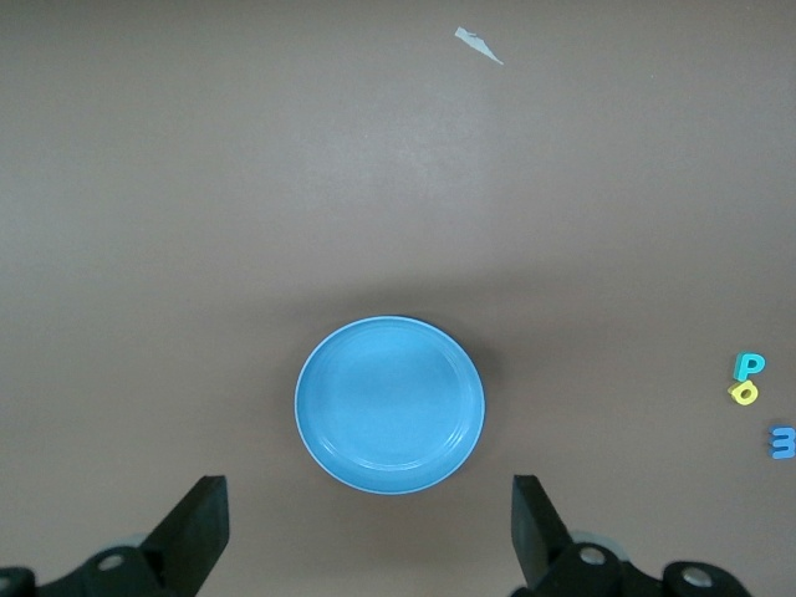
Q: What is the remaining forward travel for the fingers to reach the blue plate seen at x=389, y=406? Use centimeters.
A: about 34.8 cm
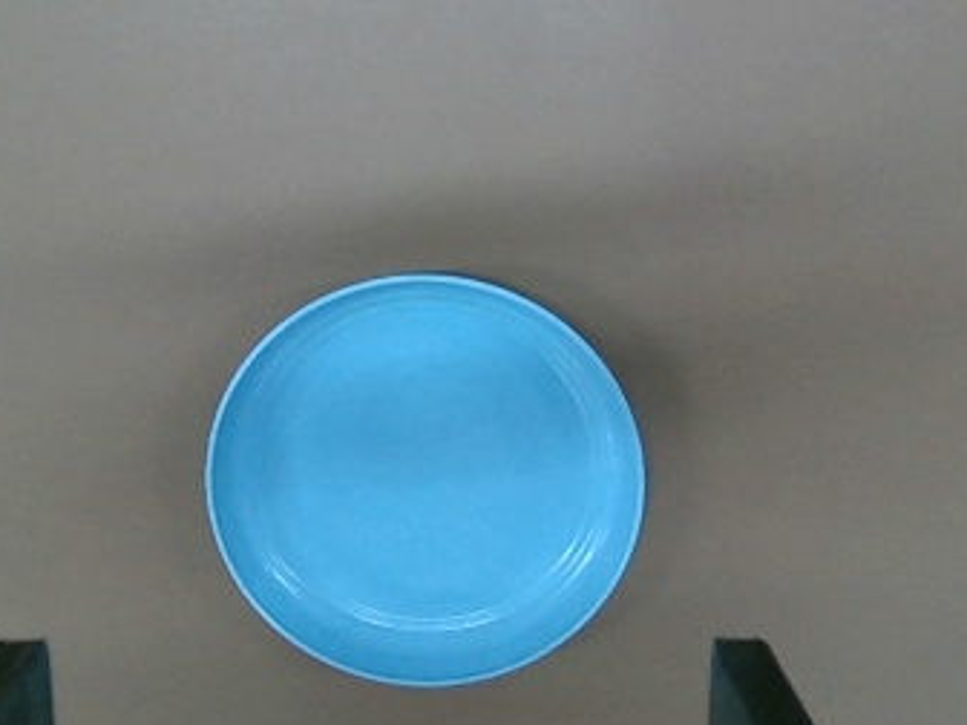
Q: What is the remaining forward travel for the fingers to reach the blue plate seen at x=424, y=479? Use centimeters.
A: about 34.9 cm
